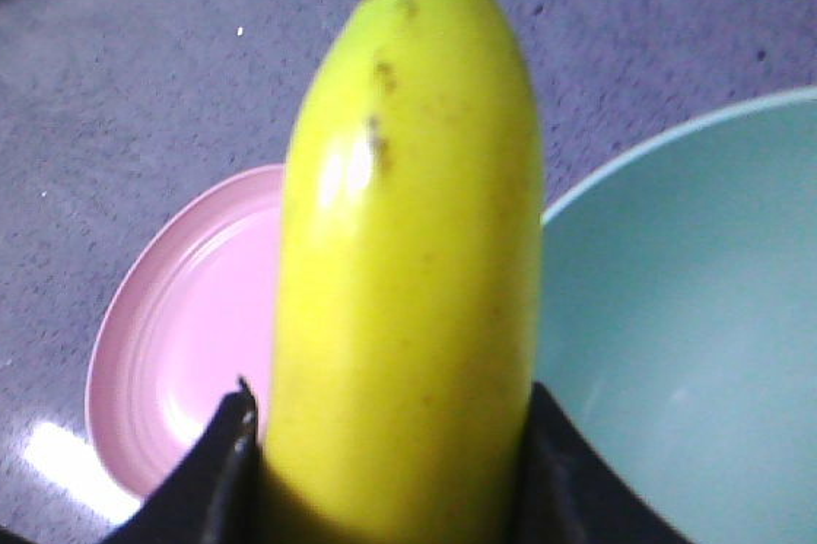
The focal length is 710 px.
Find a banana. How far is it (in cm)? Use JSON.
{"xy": [409, 274], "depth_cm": 8.0}
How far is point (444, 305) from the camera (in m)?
0.08
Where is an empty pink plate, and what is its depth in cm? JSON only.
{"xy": [175, 347], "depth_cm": 44.0}
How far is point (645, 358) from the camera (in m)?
0.25
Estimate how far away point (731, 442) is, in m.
0.24
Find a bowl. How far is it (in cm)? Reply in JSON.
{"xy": [701, 333], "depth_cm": 24.9}
